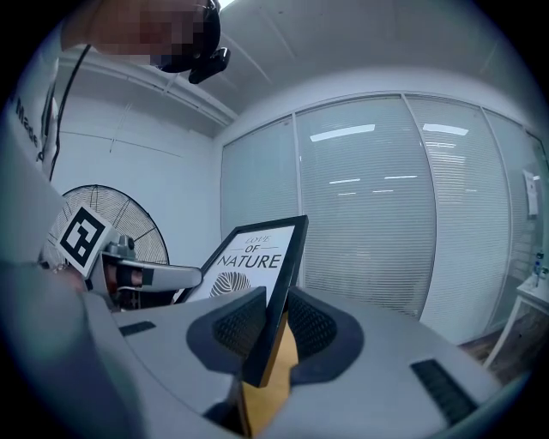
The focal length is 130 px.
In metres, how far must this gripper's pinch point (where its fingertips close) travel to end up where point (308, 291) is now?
0.035

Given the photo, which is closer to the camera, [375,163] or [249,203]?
[375,163]

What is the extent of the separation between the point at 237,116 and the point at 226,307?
220.0cm

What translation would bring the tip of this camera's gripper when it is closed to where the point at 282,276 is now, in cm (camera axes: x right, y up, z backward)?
(1.3, -0.1, -1.3)

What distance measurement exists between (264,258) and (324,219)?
3.246 feet

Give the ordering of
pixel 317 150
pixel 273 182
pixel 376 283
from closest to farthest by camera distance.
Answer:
pixel 376 283, pixel 317 150, pixel 273 182

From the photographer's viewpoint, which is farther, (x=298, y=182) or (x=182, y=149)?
(x=182, y=149)

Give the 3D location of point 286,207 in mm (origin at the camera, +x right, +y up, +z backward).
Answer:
(92, 129, -1207)

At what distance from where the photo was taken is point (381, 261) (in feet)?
2.647

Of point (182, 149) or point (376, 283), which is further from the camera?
point (182, 149)

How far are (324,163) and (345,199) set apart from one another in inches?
14.14

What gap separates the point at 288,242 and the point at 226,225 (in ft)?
5.167

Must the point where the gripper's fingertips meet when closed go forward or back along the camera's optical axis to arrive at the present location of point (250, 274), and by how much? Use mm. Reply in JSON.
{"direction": "forward", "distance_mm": 25}

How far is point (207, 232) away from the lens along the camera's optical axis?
1.612 m

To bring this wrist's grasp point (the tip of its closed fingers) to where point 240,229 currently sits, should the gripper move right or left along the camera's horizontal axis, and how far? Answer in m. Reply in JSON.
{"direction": "left", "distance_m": 0.048}

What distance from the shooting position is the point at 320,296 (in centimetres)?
8.6

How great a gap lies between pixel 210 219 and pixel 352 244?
170.0cm

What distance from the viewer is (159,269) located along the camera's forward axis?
0.353ft

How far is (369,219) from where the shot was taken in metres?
0.862

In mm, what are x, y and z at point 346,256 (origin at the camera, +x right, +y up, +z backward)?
(564, -288, -942)

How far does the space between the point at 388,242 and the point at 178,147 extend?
2.448 meters

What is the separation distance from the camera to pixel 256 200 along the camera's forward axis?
4.475 ft

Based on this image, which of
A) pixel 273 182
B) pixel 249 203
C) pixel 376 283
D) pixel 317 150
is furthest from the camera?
pixel 249 203

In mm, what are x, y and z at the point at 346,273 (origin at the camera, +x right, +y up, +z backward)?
(567, -425, -939)

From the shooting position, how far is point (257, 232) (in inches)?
6.76

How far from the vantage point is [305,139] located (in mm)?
1107

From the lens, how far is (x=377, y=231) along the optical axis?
2.728 ft
